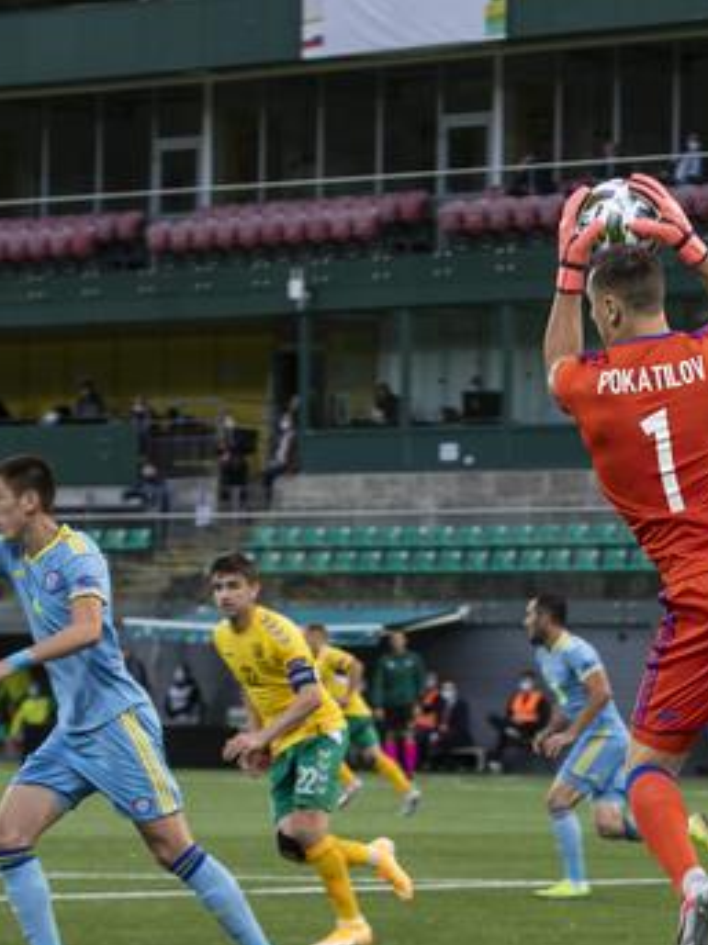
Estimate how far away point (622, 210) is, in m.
10.586
